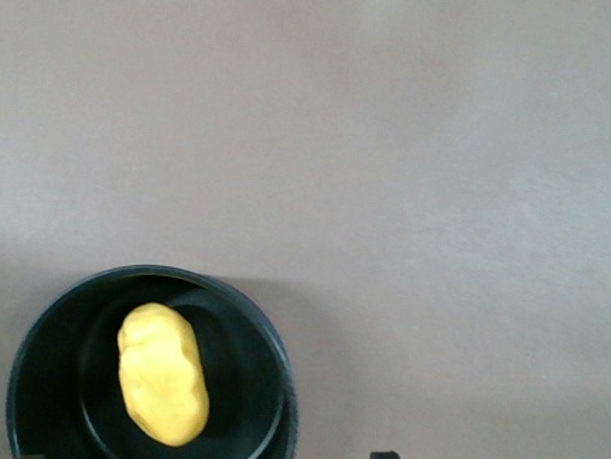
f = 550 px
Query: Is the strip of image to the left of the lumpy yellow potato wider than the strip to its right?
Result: No
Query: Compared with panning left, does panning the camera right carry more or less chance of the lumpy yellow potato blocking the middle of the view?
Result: Less
